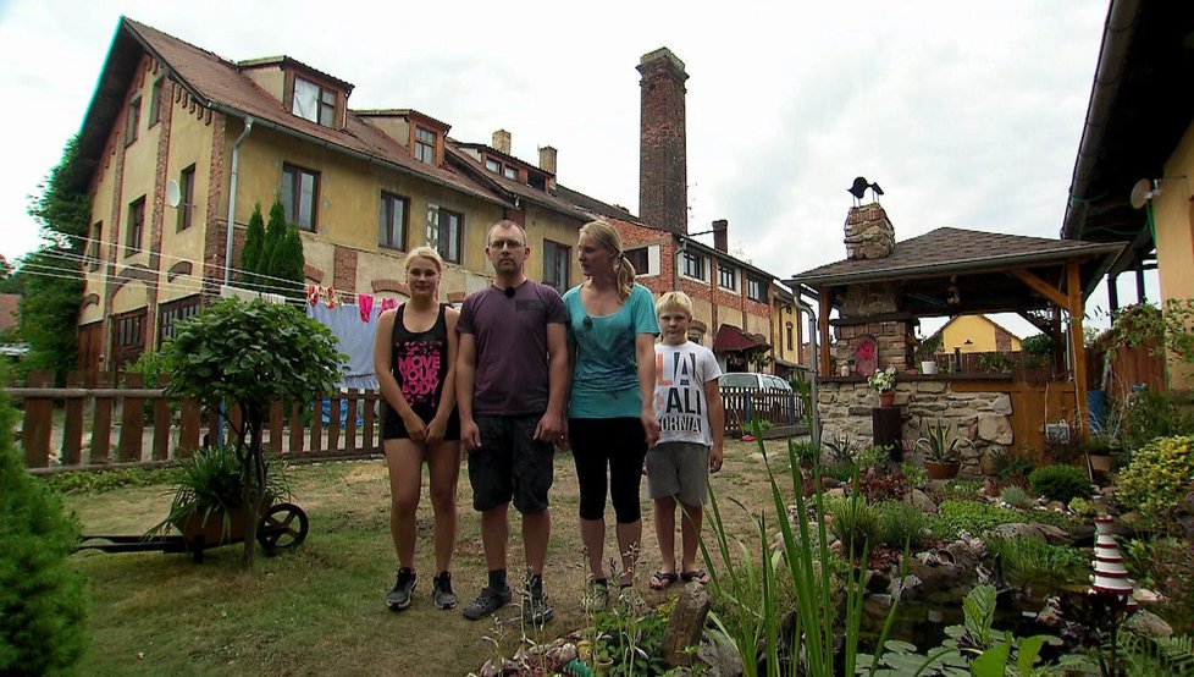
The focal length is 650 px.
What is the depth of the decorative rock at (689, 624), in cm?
204.3
